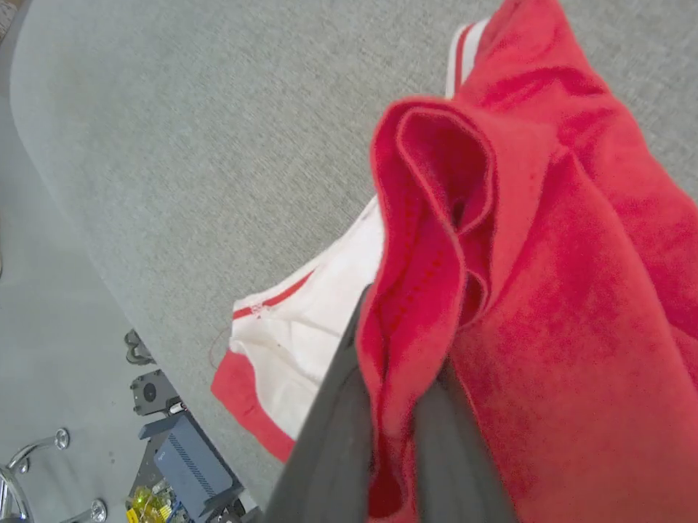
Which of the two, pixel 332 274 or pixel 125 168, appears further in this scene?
pixel 125 168

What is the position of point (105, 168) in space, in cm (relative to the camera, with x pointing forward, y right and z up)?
(22.0, -14.5, 5.5)

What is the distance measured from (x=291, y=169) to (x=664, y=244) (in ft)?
0.443

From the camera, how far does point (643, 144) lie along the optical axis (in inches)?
3.88

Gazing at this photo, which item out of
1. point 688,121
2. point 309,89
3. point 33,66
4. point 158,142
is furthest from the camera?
point 33,66

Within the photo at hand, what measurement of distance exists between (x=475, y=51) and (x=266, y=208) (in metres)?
0.101

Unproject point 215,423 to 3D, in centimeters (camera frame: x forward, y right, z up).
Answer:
(17.5, -6.3, -7.8)

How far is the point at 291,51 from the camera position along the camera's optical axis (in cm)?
15.7

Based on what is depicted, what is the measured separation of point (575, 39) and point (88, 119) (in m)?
0.262

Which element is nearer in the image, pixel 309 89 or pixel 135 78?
pixel 309 89

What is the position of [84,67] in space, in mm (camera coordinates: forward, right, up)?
(231, -167, 123)

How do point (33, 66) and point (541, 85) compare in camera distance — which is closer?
point (541, 85)

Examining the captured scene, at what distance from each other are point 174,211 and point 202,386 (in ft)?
0.290

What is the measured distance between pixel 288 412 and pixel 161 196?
5.15 inches

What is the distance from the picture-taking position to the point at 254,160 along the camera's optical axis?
16.3 cm

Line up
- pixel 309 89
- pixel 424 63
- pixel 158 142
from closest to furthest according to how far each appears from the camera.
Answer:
pixel 424 63 → pixel 309 89 → pixel 158 142

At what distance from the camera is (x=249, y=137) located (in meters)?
0.165

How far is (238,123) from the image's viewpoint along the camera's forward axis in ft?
0.553

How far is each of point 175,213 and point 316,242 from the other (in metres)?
0.087

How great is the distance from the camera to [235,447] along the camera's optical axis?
17.0 centimetres

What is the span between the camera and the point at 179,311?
0.183 m

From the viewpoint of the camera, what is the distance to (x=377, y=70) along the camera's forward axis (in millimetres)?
138

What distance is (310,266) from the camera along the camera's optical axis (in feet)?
0.475
